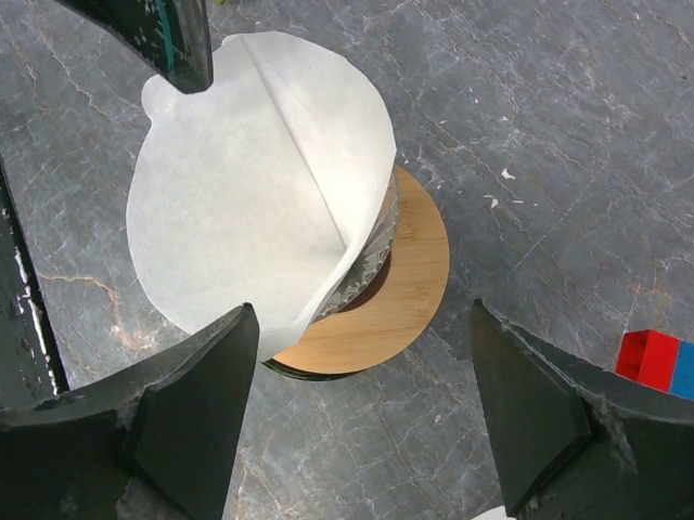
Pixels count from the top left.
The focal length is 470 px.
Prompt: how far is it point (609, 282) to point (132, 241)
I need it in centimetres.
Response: 30

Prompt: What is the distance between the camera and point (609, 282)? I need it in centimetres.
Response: 32

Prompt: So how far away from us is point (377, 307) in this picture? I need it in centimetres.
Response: 24

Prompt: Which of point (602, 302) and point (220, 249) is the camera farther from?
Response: point (602, 302)

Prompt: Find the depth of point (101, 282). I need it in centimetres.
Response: 35

